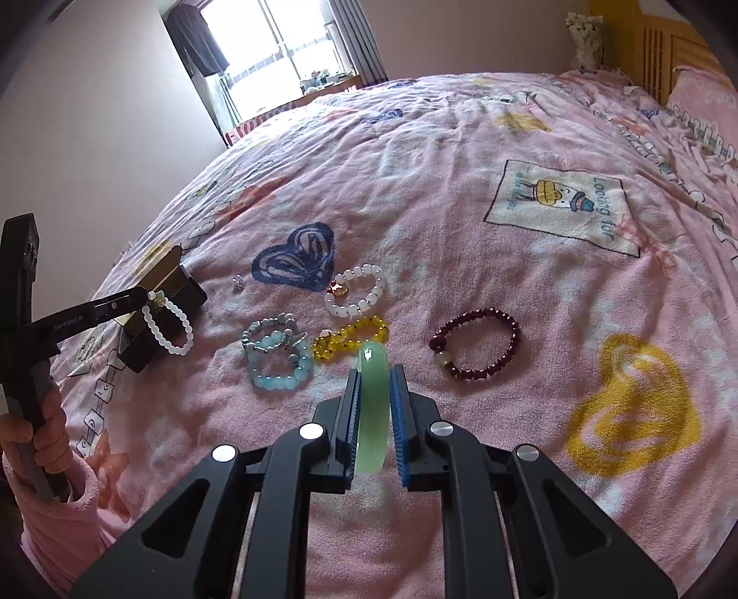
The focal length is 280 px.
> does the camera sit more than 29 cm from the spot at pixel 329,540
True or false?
False.
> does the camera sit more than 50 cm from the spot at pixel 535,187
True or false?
False.
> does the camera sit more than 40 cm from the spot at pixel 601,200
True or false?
False.
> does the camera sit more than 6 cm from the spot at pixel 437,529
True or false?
True.
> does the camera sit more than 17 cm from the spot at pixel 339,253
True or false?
True.
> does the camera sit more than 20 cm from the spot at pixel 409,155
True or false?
True.
